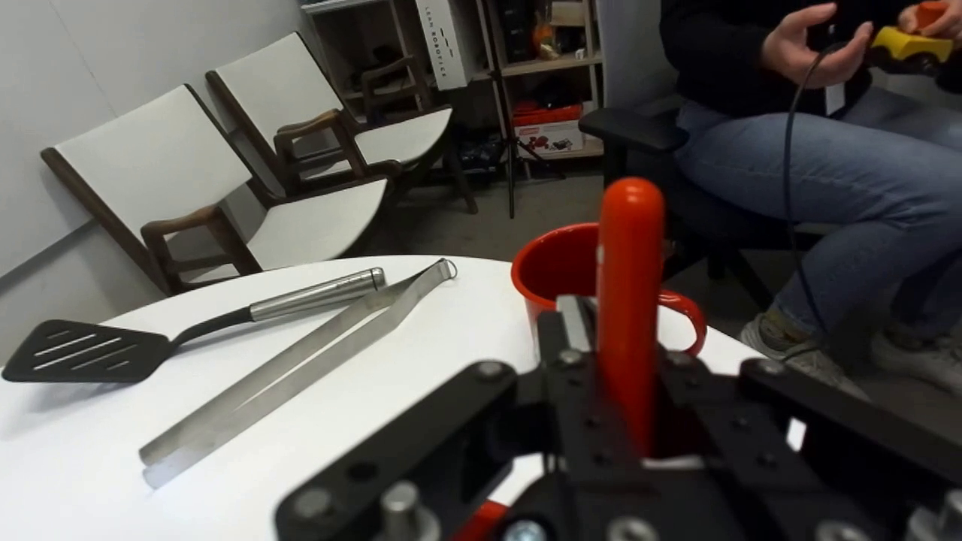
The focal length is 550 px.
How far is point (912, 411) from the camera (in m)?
1.045
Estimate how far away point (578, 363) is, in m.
0.125
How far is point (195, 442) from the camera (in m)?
0.389
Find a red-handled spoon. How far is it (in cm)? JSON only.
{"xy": [630, 294], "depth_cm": 11.4}
